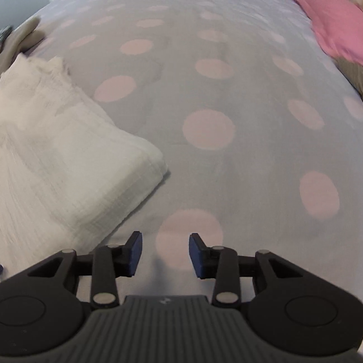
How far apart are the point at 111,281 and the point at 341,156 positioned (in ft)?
1.258

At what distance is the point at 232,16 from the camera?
0.492 meters

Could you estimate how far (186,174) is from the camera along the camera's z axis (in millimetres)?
267

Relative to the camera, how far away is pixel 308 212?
247 mm

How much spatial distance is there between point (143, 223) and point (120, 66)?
31.7cm

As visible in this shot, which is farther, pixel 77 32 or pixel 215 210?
pixel 77 32

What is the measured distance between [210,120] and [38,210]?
0.264 meters

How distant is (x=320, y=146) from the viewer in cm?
29.1

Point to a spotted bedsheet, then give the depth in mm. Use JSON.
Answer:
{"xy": [253, 111], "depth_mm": 314}

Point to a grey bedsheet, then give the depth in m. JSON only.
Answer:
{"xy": [253, 83], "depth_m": 0.344}

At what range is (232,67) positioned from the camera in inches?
14.33

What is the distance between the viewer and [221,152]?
281 mm

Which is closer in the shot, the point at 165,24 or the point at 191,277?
the point at 191,277

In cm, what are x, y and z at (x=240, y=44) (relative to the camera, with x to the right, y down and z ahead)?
(14.8, -32.6, 40.7)

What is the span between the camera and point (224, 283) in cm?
6.5

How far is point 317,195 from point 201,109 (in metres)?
0.217

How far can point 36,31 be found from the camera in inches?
16.80

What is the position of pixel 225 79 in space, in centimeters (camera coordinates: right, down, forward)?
(8.4, -18.7, 34.6)

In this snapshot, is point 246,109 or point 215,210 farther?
point 246,109
